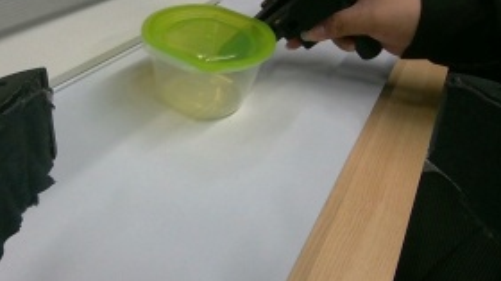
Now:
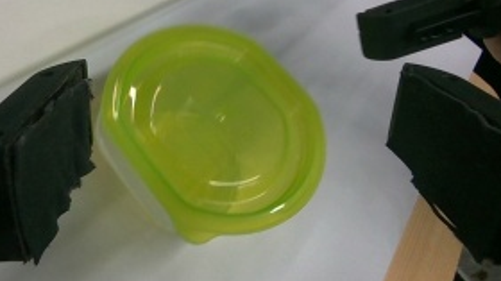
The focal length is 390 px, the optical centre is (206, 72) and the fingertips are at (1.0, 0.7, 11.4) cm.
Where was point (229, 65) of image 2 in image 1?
[208, 19]
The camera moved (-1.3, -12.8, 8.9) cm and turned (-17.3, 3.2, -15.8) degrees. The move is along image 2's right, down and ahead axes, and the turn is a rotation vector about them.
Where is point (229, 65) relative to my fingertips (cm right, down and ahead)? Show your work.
In image 1: (208, 19)
Lens distortion: small
With the camera's turn undone = (208, 19) rotated by (17.3, -3.2, 15.8) degrees = (218, -109)
Disparity in y = -109 - 65 = -174 px
Pixels from centre = -109 - 72 = -181 px
Depth = (focal length * move down - pixels from centre * move ahead) / disparity = (390 * (-12.8) - (-181) * 8.9) / (-174) = (-4992 - (-1610.9)) / (-174) = -3381.1 / (-174) = 19.4 cm
Right of the camera = (x - centre x) * depth / focal length = (229 - 206) * 19.4 / 390 = 1.1 cm
Down from the camera = (y - centre y) * depth / focal length = (65 - 72) * 19.4 / 390 = -0.3 cm
From the fingertips = (right, down, depth) - fingertips = (1.1, -0.3, 19.4) - (1.0, 0.7, 11.4) = (0.1, -1.0, 8.0) cm
Between the fingers? no
